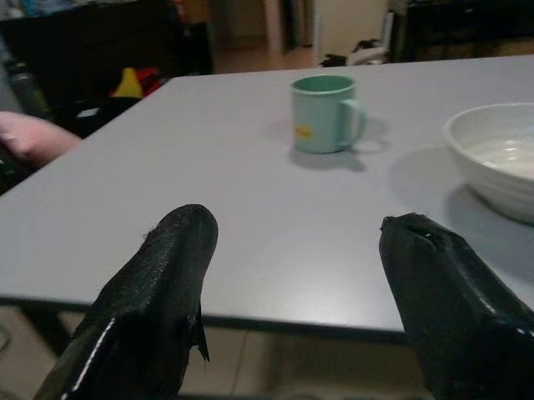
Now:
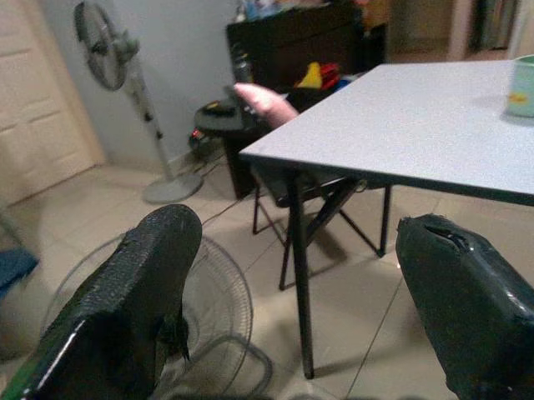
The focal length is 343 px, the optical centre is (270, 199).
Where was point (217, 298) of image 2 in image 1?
out of view
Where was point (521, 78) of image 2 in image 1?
[301, 108]
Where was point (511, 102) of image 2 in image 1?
[298, 136]
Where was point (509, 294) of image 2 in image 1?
on the gripper
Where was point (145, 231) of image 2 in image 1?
on the gripper
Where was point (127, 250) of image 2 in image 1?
on the gripper
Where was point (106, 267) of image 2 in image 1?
on the gripper
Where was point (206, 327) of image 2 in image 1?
out of view
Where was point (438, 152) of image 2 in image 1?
hidden
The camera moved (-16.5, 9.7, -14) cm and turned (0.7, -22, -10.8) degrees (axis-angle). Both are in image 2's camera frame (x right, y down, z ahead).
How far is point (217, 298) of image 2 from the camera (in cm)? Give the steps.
Same point in image 1: out of view, so can't triangulate
Estimated depth ≈ 78.8 cm
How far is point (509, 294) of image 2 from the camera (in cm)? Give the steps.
Same point in image 1: it moves with the camera, so can't triangulate
Estimated depth ≈ 5.9 cm
